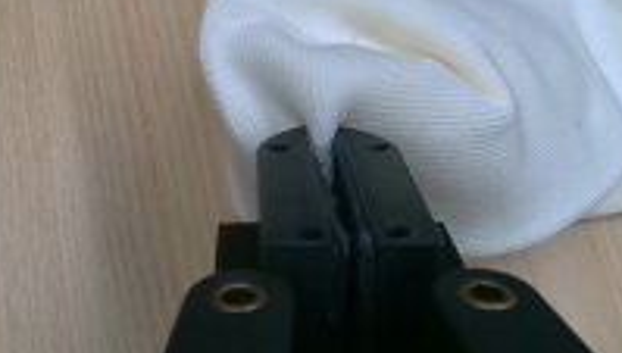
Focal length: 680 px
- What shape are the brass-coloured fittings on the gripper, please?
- They are round, like rings with a hole in the middle.
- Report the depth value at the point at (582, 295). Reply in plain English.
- Roughly 15.0 cm from the viewpoint.
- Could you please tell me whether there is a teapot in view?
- No, there isn't.
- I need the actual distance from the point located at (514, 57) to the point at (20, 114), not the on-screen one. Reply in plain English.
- Close to 9.5 cm.
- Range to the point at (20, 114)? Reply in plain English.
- About 13.4 cm.
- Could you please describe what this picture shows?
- A black two-fingered gripper is pinching a piece of white, finely ribbed fabric on a light wood-grain surface.
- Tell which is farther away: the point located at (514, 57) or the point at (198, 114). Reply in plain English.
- The point at (198, 114) is farther.
